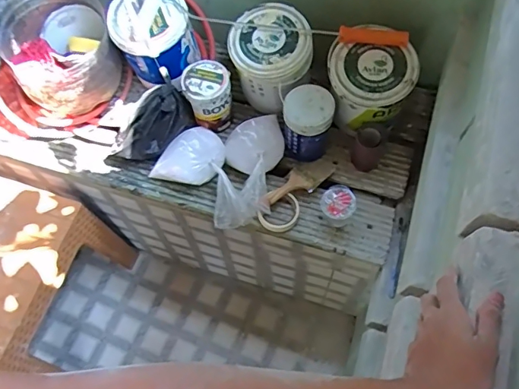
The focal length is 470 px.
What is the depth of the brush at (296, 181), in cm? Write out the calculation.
Edge pixels: (266, 195), (334, 171)
Real size parallel to the image plane ≈ 16.7 cm
Apparent size = √((334 - 266)² + (195 - 171)²) = 72 px
Distance from the camera = focal length × real size / apparent size = 470 × 16.7 / 72 = 109.0 cm
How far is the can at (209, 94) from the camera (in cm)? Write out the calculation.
Edge pixels: (206, 59), (206, 128)
Real size parallel to the image plane ≈ 16.2 cm
Apparent size = 128 - 59 = 69 px
Distance from the camera = focal length × real size / apparent size = 470 × 16.2 / 69 = 110.3 cm
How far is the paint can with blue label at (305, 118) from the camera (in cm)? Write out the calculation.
Edge pixels: (308, 83), (308, 162)
Real size parallel to the image plane ≈ 17.9 cm
Apparent size = 162 - 83 = 79 px
Distance from the camera = focal length × real size / apparent size = 470 × 17.9 / 79 = 106.5 cm
